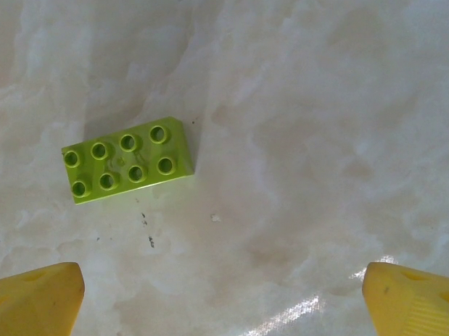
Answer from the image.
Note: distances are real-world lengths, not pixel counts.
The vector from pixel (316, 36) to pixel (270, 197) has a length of 90 mm.
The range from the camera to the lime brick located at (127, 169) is 144 mm.
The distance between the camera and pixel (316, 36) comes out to 152 mm.
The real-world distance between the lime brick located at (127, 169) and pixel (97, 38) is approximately 86 mm.
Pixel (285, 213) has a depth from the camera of 156 mm.
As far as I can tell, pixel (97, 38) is 167 mm from the camera.
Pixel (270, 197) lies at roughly 157 mm from the camera.
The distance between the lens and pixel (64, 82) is 171 mm.
